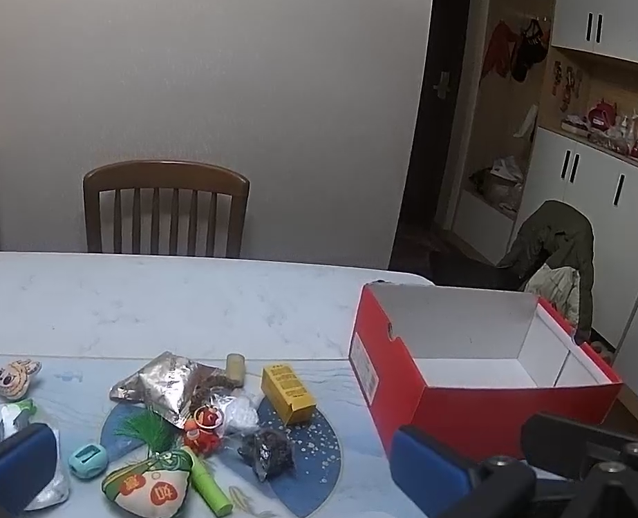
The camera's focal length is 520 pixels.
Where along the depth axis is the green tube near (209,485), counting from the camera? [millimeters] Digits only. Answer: 412
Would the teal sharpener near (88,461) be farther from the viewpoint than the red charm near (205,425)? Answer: no
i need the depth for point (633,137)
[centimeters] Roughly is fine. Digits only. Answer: 225
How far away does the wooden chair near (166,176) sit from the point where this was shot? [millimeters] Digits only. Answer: 1331
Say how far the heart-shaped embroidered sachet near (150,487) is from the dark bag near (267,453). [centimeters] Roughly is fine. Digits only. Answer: 12
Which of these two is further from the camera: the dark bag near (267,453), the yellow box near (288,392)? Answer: yellow box
